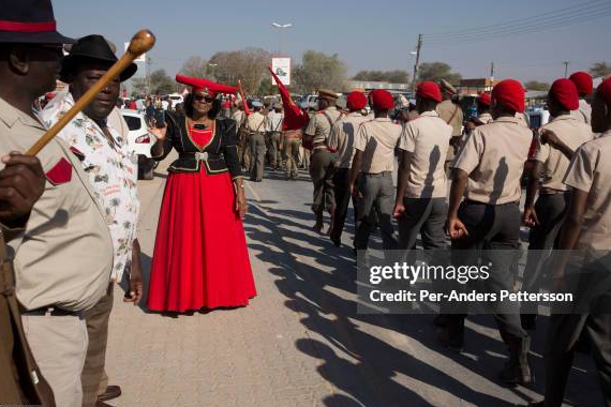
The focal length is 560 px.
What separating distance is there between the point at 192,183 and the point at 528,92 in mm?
35944

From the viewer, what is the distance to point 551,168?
5.25 meters

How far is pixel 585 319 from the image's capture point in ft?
10.2

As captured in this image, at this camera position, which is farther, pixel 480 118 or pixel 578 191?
pixel 480 118

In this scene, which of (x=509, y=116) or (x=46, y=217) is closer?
(x=46, y=217)

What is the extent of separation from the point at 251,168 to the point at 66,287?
14937mm

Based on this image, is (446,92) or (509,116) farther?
(446,92)

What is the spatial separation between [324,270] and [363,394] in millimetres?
3168

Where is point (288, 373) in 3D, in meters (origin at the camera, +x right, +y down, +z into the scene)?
(-0.12, 1.26, 4.15)

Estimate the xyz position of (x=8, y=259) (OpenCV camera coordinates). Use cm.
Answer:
(-81, 15, 152)

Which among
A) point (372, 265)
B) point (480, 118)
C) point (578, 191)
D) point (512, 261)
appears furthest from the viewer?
point (480, 118)

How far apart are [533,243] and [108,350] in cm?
403

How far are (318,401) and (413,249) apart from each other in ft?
9.43

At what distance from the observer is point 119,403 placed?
12.0 feet

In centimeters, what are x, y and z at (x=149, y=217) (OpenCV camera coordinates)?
(-278, 26, 996)

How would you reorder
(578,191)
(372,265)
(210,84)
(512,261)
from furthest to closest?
(372,265), (210,84), (512,261), (578,191)

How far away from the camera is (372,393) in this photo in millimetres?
3895

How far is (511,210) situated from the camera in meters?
4.32

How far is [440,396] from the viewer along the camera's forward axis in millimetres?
3905

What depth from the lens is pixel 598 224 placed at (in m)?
3.09

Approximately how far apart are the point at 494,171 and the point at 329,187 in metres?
4.69

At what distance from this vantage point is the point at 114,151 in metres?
3.13

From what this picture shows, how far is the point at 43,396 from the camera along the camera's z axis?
5.27 ft
